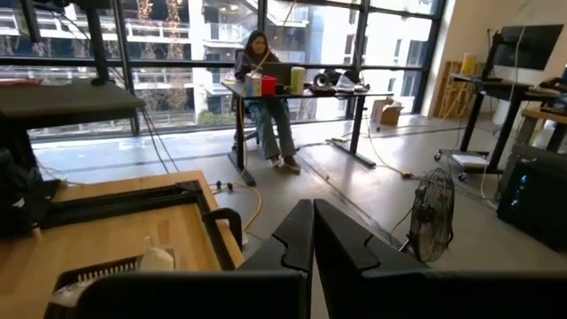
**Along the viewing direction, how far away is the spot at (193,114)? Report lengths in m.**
3.60

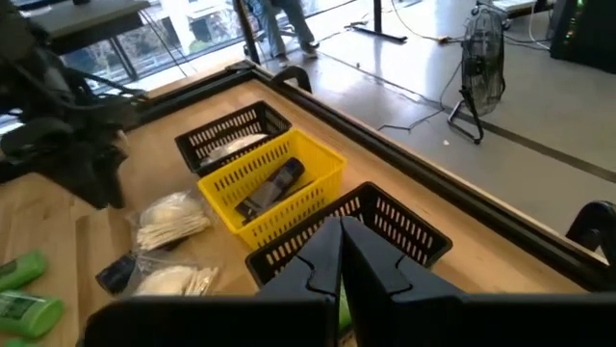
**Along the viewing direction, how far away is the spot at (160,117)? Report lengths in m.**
0.67

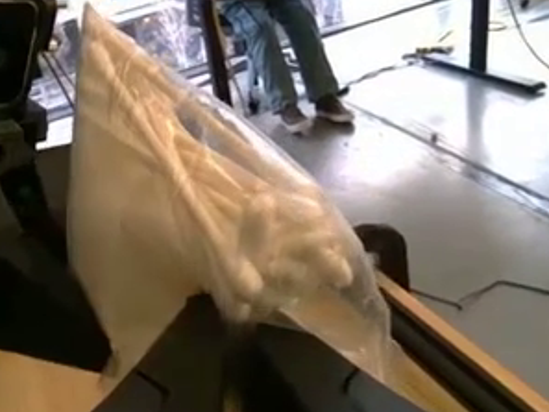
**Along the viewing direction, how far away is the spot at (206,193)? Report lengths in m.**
0.10

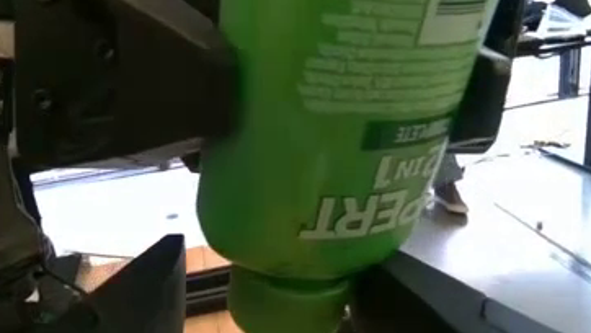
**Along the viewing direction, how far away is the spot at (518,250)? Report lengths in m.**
2.39

